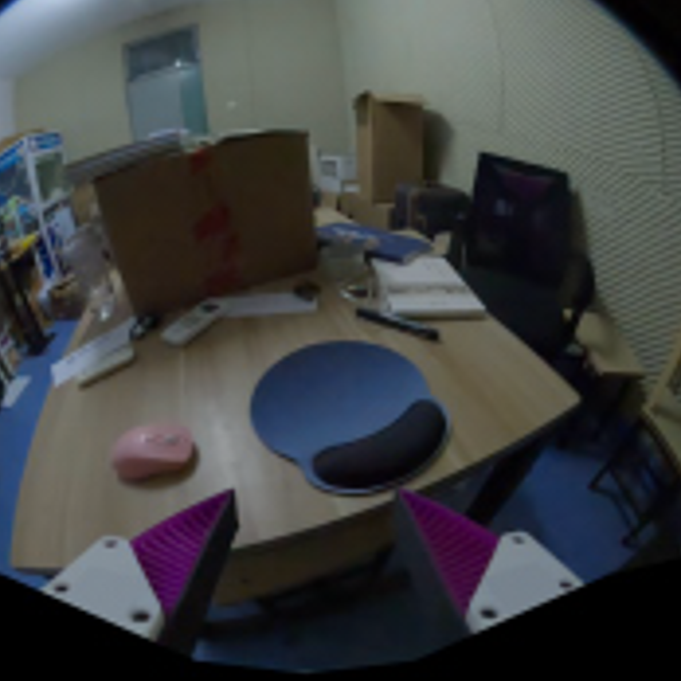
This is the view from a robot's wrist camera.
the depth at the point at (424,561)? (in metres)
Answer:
I'd say 0.096 m.
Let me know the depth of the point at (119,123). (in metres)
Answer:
Roughly 2.495 m.
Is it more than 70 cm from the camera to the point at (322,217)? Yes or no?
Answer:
Yes.
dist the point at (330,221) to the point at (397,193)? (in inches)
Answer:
That's roughly 44.7 in.
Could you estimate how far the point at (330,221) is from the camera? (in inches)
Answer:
Somewhere near 42.5 in.
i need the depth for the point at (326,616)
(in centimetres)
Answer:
The camera is 79.1 cm from the point at (326,616).
